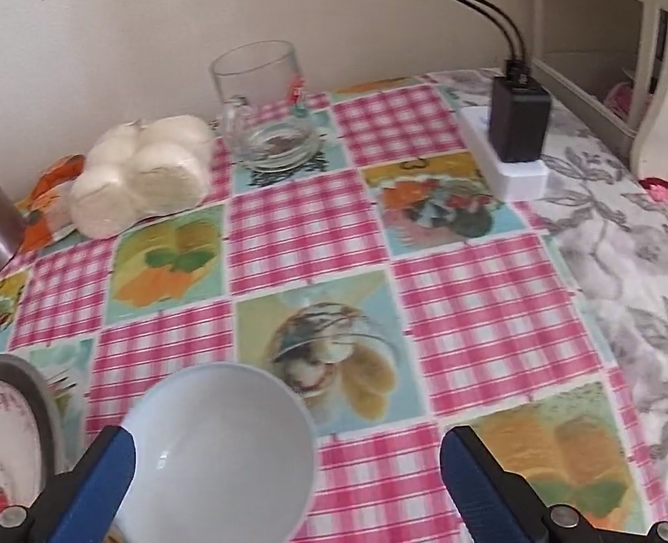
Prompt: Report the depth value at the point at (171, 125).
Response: About 14.7 inches.

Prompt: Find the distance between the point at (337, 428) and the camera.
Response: About 9.4 inches.

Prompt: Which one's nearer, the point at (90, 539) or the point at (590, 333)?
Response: The point at (90, 539).

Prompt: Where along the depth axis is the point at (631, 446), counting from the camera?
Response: About 7.7 inches.

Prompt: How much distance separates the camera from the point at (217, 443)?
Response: About 8.4 inches.

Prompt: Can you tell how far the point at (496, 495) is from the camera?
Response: About 3.0 inches.

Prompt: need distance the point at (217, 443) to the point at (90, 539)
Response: About 6.0 inches.

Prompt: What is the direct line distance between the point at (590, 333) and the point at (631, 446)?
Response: About 3.3 inches.

